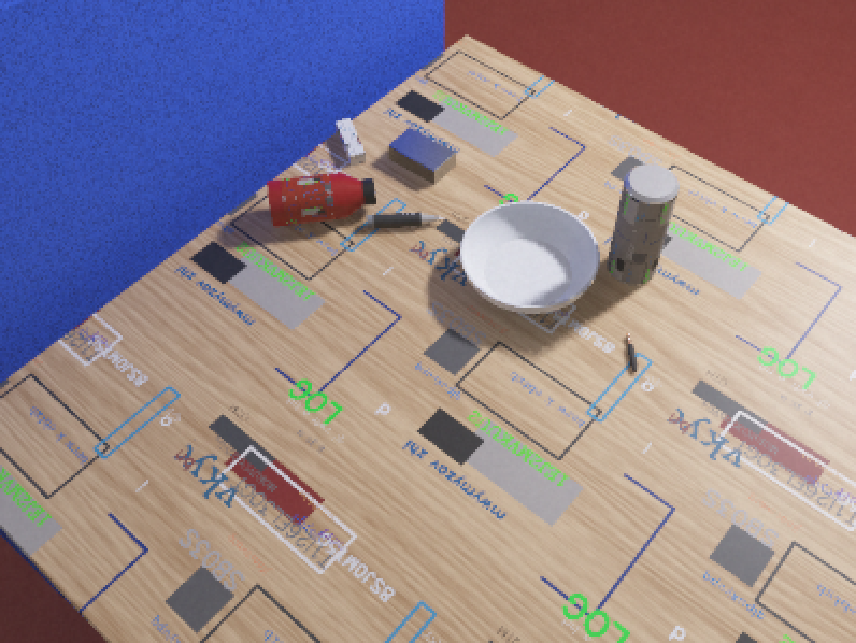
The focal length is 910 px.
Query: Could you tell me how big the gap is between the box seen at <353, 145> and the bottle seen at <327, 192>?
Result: 0.05 m.
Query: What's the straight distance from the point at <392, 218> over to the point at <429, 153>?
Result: 0.10 m.
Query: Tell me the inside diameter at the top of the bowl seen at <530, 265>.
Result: 0.14 m.
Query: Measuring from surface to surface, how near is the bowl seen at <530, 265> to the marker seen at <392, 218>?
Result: 0.05 m.
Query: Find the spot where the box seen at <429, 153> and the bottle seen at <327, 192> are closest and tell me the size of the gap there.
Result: 0.06 m.
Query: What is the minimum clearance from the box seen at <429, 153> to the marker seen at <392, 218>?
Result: 0.05 m.
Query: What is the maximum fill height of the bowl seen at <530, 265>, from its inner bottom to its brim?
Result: 0.03 m.
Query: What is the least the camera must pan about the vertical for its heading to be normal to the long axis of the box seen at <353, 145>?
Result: 71 degrees.
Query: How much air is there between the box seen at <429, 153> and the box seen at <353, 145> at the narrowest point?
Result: 0.03 m.
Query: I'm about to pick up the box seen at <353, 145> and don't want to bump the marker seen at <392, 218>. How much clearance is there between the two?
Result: 0.09 m.
